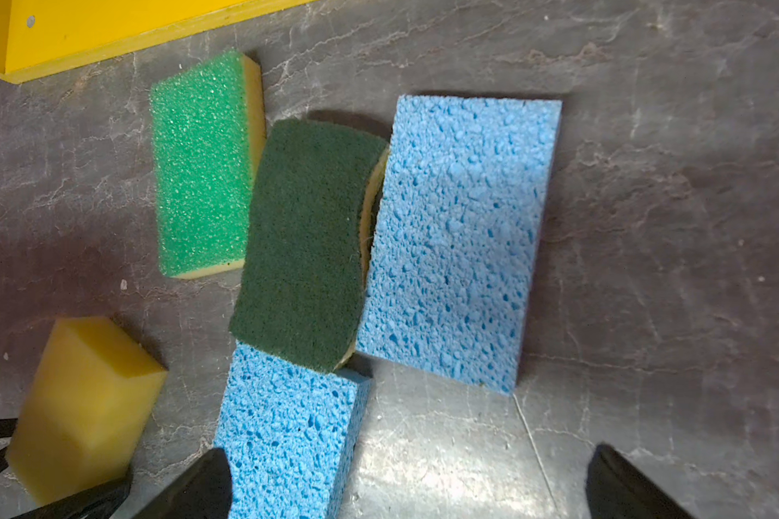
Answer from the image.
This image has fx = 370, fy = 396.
Input: Toward the green sponge near (208, 111): must the blue sponge near (470, 159) shift left or right in the frame? Answer in JSON.
Output: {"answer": "left"}
Input: Given a 4 centimetres finger opening, is the blue sponge near (470, 159) narrow enough? Answer in JSON.
Output: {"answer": false}
